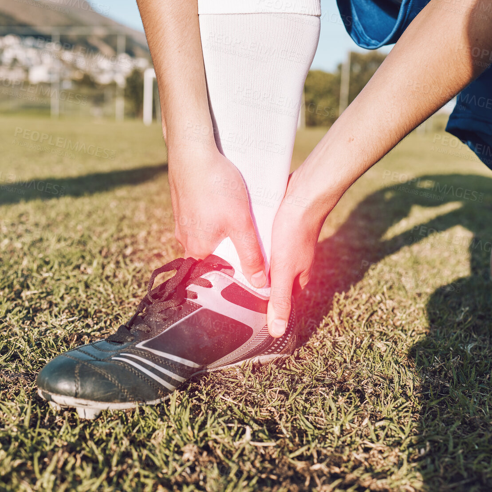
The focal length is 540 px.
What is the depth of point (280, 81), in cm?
58.1
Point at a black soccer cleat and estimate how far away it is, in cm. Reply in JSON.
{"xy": [167, 340], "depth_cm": 53.6}
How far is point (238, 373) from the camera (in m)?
0.589
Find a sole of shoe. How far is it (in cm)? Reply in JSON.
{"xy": [100, 406], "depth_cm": 49.5}
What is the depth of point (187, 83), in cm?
53.9
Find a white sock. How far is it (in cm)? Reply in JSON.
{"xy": [258, 104], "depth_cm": 58.2}
